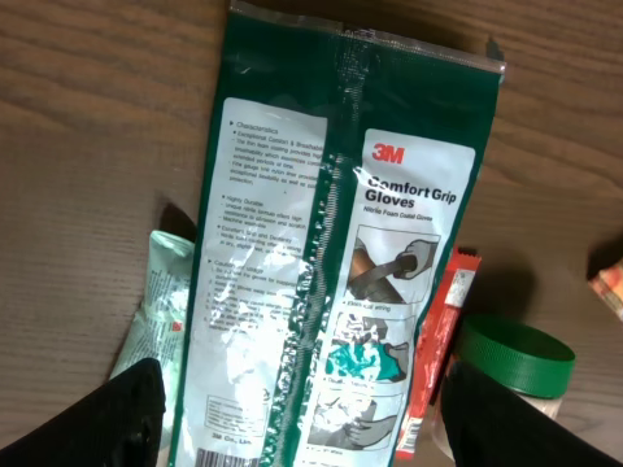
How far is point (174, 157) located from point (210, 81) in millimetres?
46

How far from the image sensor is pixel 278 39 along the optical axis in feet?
0.66

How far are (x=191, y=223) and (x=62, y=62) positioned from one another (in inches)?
4.13

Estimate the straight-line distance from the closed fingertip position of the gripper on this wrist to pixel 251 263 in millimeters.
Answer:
122

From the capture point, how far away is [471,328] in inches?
10.35

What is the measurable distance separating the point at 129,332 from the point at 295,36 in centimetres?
19.2

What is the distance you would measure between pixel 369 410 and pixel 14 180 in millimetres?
232

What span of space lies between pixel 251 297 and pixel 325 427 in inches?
3.58

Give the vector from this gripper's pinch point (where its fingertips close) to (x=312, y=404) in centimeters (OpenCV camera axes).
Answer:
(0.4, 6.2, 14.1)

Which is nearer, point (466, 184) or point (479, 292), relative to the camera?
point (466, 184)

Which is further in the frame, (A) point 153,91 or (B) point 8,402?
(B) point 8,402

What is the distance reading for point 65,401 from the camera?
0.25 m

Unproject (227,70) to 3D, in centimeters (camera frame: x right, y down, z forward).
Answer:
(-4.0, -7.7, 19.9)

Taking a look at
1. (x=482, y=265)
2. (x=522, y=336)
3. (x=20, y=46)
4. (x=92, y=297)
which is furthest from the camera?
(x=482, y=265)

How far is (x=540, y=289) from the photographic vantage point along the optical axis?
0.994 ft

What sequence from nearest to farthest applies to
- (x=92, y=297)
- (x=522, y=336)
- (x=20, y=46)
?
(x=20, y=46) → (x=92, y=297) → (x=522, y=336)

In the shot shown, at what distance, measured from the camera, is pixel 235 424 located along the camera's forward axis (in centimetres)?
23.8

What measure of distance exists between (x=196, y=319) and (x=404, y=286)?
111mm

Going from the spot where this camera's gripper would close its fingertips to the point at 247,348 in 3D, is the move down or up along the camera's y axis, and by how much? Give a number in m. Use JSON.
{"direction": "down", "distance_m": 0.028}

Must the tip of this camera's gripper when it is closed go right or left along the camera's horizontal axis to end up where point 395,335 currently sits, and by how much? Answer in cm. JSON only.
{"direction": "right", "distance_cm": 4.9}

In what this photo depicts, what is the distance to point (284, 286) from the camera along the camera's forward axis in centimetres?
21.5

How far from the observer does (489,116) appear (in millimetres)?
218

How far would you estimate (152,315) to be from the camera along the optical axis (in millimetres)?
225

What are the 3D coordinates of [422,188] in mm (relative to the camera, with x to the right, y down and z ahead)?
(56, -23, 215)

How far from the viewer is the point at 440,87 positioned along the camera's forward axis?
211mm

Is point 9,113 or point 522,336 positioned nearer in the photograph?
point 9,113

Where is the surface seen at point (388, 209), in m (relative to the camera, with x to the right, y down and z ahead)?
(0.038, -0.012, 0.213)
